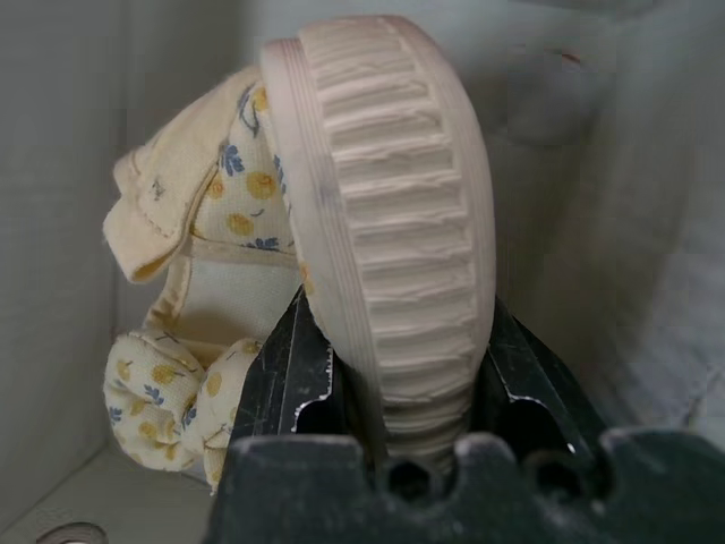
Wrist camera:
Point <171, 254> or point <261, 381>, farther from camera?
It's point <171, 254>.
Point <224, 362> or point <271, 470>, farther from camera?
It's point <224, 362>.
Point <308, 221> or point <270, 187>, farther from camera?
It's point <270, 187>.
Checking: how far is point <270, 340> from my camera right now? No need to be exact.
I'd say 7 cm.
